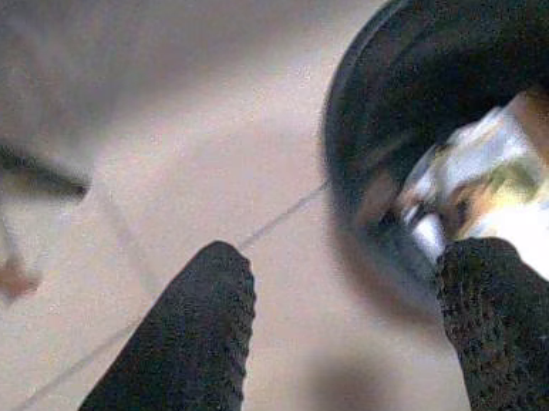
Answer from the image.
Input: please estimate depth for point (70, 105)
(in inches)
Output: It's about 31.0 inches away.
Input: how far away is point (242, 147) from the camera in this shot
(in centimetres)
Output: Looks like 68.9 centimetres.
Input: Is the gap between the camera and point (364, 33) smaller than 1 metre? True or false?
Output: true
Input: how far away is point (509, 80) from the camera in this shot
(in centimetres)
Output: I'd say 50.2 centimetres.
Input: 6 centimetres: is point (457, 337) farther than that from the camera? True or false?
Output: true
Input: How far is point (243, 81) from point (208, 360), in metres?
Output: About 0.659 metres apart.
